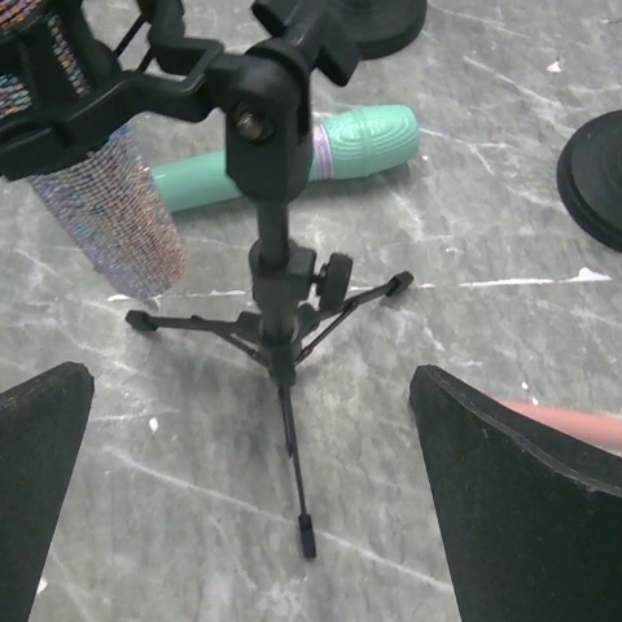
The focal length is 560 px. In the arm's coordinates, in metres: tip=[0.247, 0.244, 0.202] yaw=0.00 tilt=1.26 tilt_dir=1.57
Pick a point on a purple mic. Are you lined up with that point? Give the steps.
Purple mic: pixel (103, 200)
Going straight down, the gripper lands at: (269, 468)
Offset right in the image ≈ -0.051 m
Offset up in the image ≈ 0.068 m
Image right, in the arm's axes = (cos(yaw), sin(yaw)) = (cos(0.00), sin(0.00)) = (1.000, 0.000)
Image up, in the arm's axes = (-sin(yaw), cos(yaw)) = (0.000, 1.000)
Move = offset right · image right + offset up · image up = -0.051 · (1.000, 0.000) + 0.068 · (0.000, 1.000) = (-0.051, 0.068) m
Goal = tip + move = (0.247, 0.244) + (-0.051, 0.068) = (0.196, 0.312) m
Distance to move = √((-0.051)² + 0.068²) = 0.085 m
Lined up (within 0.02 m)? 0.085 ≥ 0.02, so no
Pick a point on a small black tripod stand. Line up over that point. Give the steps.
Small black tripod stand: pixel (267, 74)
Going straight down, the gripper lands at: (269, 468)
Offset right in the image ≈ 0.008 m
Offset up in the image ≈ 0.052 m
Image right, in the arm's axes = (cos(yaw), sin(yaw)) = (cos(0.00), sin(0.00)) = (1.000, 0.000)
Image up, in the arm's axes = (-sin(yaw), cos(yaw)) = (0.000, 1.000)
Move = offset right · image right + offset up · image up = 0.008 · (1.000, 0.000) + 0.052 · (0.000, 1.000) = (0.008, 0.052) m
Goal = tip + move = (0.247, 0.244) + (0.008, 0.052) = (0.255, 0.296) m
Distance to move = √(0.008² + 0.052²) = 0.053 m
Lined up before moving (within 0.02 m)? 0.053 ≥ 0.02, so no
